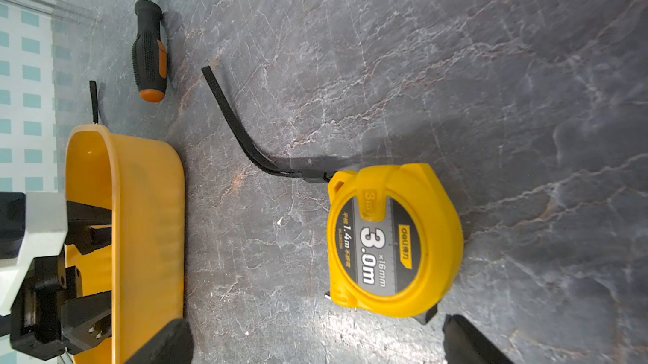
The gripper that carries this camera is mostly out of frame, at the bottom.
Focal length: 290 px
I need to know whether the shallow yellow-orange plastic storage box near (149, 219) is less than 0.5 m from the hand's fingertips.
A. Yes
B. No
A.

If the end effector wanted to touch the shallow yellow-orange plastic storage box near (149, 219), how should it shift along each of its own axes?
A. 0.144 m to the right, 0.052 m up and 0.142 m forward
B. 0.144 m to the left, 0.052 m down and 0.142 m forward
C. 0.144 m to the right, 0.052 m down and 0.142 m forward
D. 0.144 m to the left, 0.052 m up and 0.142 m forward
B.

